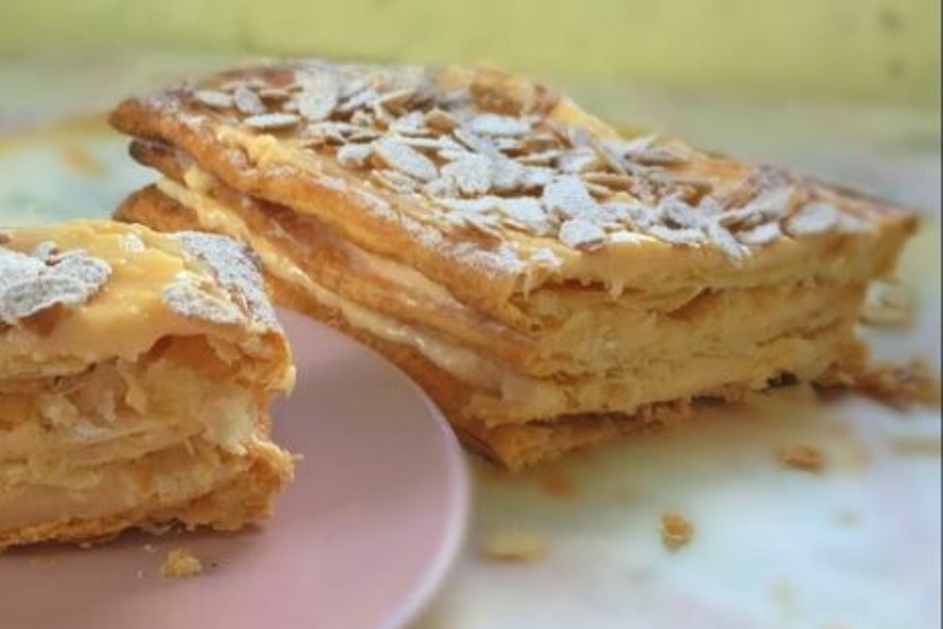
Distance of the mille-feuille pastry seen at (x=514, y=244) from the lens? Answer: 436 millimeters
